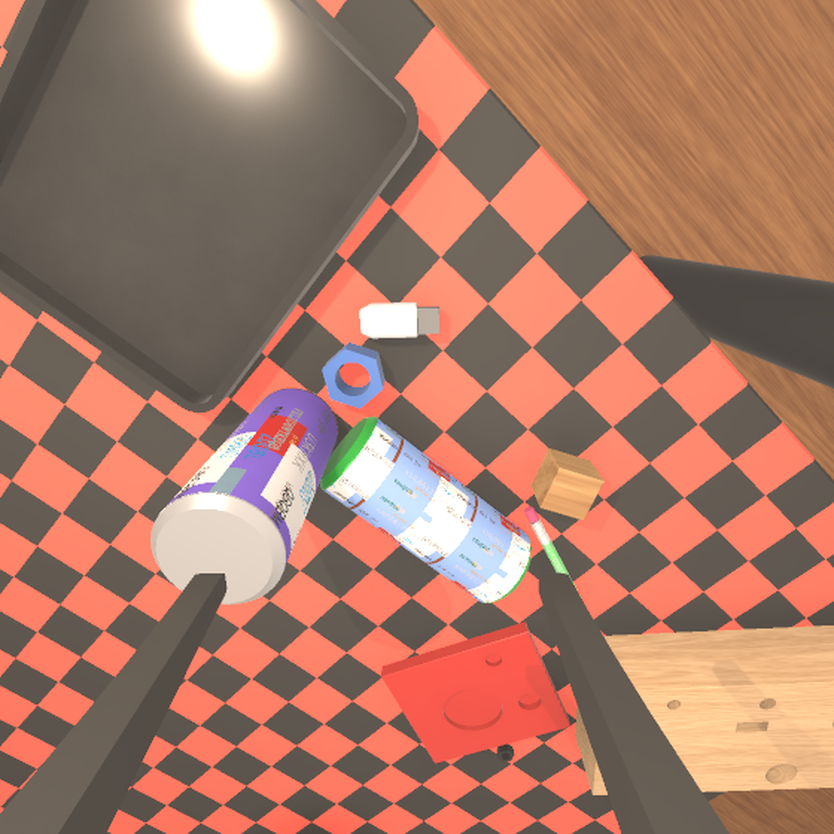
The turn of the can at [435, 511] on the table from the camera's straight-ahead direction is 52 degrees.
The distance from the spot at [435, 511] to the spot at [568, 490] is 8.3 cm.
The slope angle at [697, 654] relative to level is 90 degrees.
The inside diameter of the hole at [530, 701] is 1.8 cm.
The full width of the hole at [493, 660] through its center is 1.3 cm.
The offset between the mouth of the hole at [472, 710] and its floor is 0.4 cm.
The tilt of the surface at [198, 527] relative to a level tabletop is 0 degrees.
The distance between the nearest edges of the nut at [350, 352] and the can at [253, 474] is 0.8 cm.
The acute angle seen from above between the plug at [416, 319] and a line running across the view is 2 degrees.
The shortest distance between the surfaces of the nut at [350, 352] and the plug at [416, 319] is 0.9 cm.
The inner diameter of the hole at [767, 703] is 1.1 cm.
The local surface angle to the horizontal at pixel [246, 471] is 90 degrees.
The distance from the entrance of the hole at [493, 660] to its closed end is 0.3 cm.
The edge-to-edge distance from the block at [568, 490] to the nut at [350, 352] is 11.4 cm.
